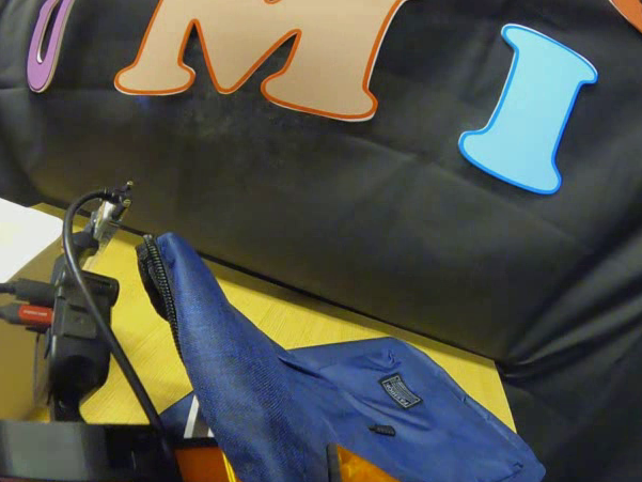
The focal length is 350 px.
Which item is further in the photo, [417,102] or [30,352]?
[417,102]

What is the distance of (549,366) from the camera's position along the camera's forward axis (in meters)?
0.544

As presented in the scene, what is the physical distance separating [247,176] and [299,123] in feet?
0.385

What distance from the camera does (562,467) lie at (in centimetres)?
50.7

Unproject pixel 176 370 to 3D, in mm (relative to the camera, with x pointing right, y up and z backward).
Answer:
(-176, -169, -359)

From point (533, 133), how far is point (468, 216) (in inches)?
7.12

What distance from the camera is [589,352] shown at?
1.690 ft

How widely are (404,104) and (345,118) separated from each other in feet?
0.272

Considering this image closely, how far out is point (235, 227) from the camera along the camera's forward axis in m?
0.534

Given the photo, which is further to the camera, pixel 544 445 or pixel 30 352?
pixel 544 445

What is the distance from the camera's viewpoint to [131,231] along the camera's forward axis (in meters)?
0.608

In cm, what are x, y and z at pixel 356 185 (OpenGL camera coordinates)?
(4.9, 9.0, -48.0)

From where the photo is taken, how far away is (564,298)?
485 millimetres

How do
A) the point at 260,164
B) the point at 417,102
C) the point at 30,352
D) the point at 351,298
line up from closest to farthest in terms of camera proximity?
the point at 30,352 → the point at 417,102 → the point at 260,164 → the point at 351,298

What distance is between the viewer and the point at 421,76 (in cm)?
40.9

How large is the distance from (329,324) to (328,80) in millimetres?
424

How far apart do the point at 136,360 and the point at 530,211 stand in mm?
589

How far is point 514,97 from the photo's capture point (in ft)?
1.295

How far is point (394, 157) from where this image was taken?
45.9 centimetres

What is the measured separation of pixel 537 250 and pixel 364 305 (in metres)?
0.308

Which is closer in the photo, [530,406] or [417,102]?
[417,102]

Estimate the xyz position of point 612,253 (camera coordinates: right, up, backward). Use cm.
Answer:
(50.1, 1.0, -43.6)

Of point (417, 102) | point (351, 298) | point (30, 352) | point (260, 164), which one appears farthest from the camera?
point (351, 298)
